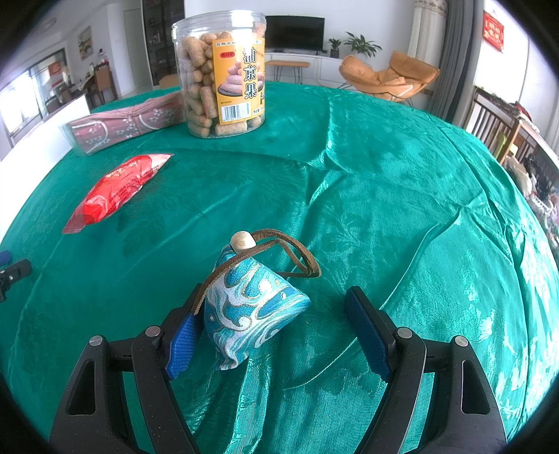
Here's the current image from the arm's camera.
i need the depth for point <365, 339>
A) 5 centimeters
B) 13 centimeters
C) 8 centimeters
C
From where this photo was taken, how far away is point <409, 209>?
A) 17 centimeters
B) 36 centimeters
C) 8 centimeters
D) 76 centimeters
A
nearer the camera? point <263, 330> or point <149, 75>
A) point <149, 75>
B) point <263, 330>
B
